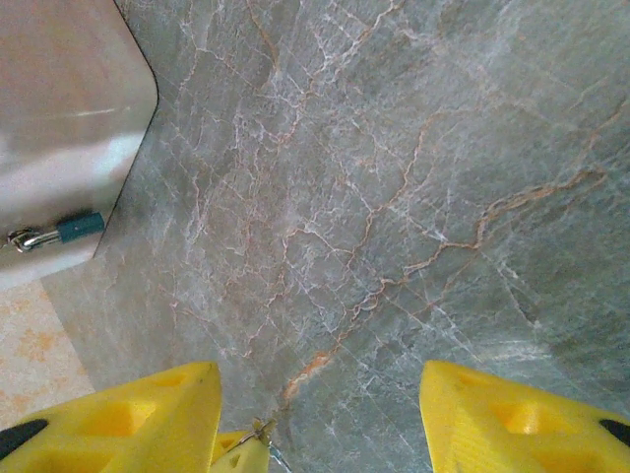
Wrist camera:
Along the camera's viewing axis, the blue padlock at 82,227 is 0.23 meters out.
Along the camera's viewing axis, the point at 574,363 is 0.09 meters out.
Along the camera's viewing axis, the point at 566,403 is 0.07 meters out.
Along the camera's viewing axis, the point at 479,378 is 0.08 meters out.
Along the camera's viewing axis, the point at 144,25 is 0.16 meters out.
